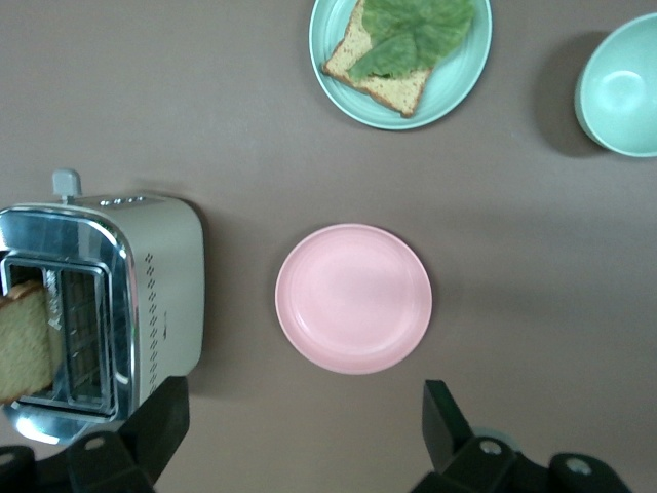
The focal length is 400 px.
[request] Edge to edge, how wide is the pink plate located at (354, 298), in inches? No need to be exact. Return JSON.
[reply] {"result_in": 8}
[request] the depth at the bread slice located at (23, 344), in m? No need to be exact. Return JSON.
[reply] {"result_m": 0.37}
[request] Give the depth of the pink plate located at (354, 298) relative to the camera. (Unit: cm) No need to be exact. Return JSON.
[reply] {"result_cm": 52}
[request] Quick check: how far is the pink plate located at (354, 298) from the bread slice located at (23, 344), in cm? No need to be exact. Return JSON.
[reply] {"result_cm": 36}
